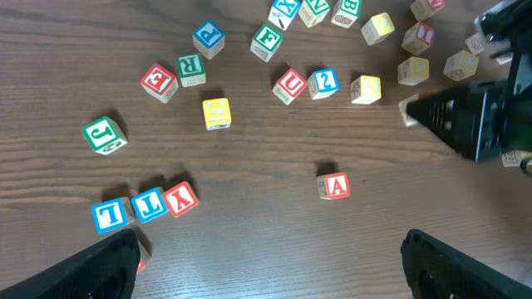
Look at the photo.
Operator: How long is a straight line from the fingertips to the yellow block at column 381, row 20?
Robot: 15.7 inches.
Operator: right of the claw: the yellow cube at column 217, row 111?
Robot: No.
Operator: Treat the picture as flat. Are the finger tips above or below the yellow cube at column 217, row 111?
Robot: Below.
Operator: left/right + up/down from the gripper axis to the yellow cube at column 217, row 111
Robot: Left: 2.4 inches, down: 1.1 inches.
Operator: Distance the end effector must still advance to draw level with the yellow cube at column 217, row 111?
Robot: 9.3 inches.
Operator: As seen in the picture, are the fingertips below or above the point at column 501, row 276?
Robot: Above.
